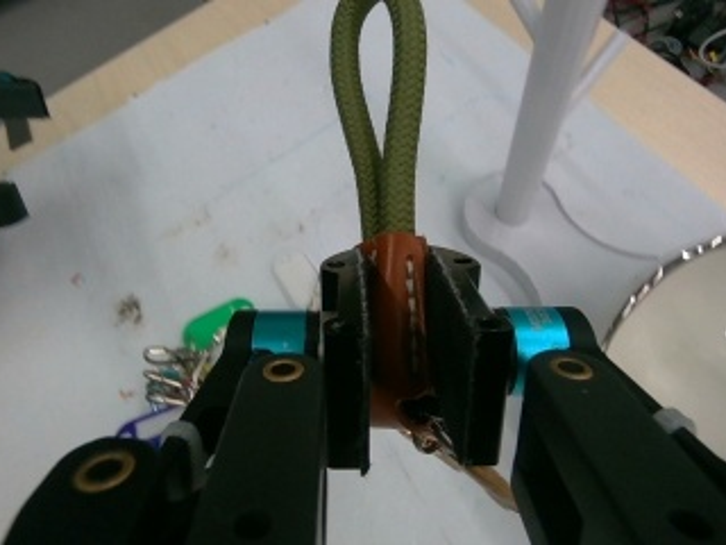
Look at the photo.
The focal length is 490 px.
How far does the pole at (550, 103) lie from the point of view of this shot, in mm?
It's 209 mm away.

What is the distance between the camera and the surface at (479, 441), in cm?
It's roughly 8.1 cm from the lens.

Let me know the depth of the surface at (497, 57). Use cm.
I'd estimate 36.7 cm.

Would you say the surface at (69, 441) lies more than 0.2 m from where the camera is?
yes

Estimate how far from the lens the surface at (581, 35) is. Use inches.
The surface at (581, 35) sits about 7.1 in away.

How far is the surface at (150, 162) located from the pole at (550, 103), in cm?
Best guess: 29.3 cm.

